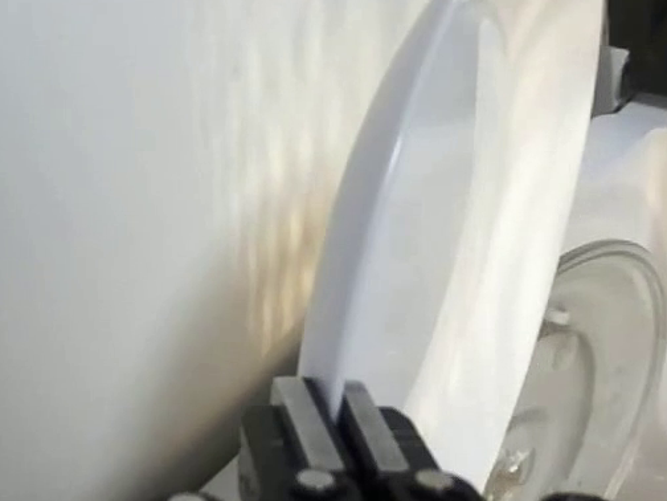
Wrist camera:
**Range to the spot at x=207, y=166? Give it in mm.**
318 millimetres

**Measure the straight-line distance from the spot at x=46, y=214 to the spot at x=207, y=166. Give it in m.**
0.066 metres

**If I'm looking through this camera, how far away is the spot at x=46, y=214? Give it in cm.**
27.2 centimetres

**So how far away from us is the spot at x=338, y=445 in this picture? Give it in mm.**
149 millimetres

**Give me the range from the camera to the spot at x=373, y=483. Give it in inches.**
5.3 inches

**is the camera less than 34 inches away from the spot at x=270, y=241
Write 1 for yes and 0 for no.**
1

